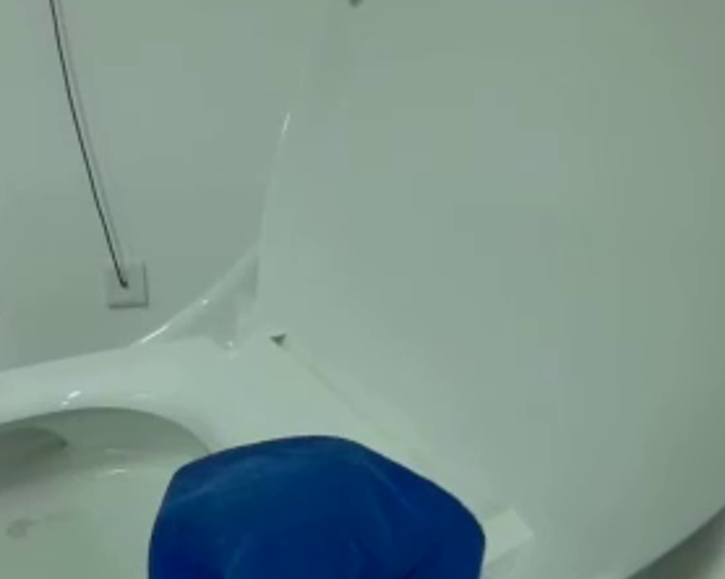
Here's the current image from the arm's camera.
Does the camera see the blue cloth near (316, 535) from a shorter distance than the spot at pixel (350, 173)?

Yes.

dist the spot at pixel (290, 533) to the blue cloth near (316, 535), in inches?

0.3 inches.

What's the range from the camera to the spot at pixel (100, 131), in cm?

67.9 centimeters.

